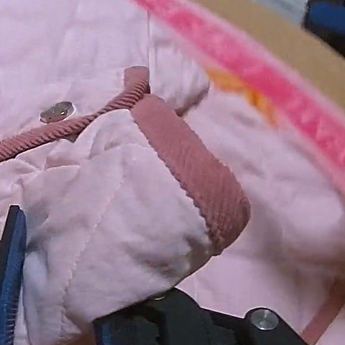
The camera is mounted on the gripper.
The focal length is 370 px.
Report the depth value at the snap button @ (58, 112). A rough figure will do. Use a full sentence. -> The snap button @ (58, 112) sits 8 in from the camera.
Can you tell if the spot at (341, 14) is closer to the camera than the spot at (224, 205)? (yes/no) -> no
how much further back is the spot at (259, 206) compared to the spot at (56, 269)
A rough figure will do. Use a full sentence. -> Taking the spot at (56, 269) as the reference, the spot at (259, 206) is farther away by 7 in.
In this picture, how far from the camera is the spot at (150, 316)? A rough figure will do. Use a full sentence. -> In this image, the depth of the spot at (150, 316) is roughly 3 in.
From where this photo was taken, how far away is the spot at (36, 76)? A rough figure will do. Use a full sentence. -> From the lens, the spot at (36, 76) is about 9 in away.
